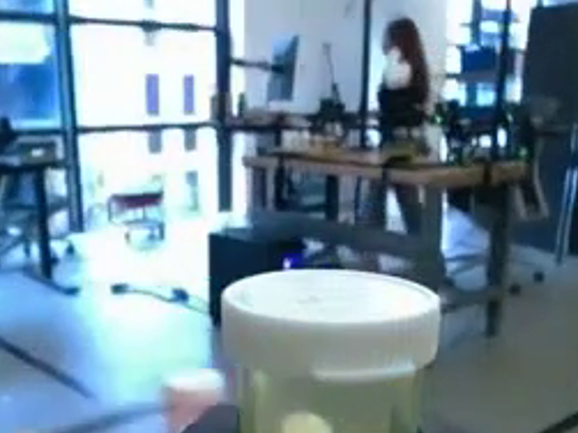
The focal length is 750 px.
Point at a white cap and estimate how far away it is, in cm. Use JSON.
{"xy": [314, 323], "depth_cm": 8.6}
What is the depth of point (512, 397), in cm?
279.8
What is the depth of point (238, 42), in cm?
488.5
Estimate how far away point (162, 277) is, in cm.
421.9
